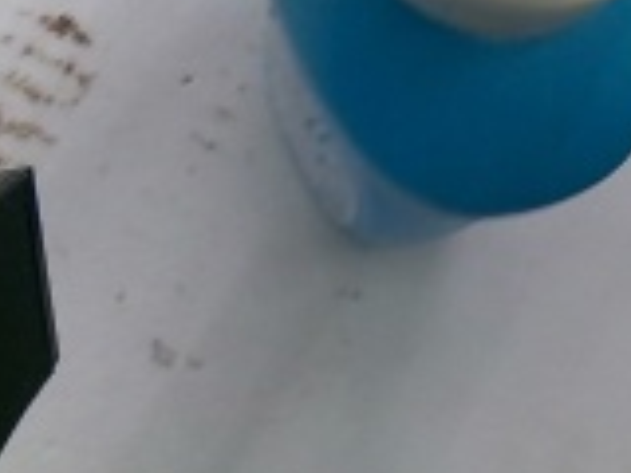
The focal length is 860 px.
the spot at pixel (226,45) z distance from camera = 0.265 m
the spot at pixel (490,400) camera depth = 0.267 m
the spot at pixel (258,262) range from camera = 0.265 m
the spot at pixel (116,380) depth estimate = 0.263 m
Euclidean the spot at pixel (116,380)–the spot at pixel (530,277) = 0.130 m
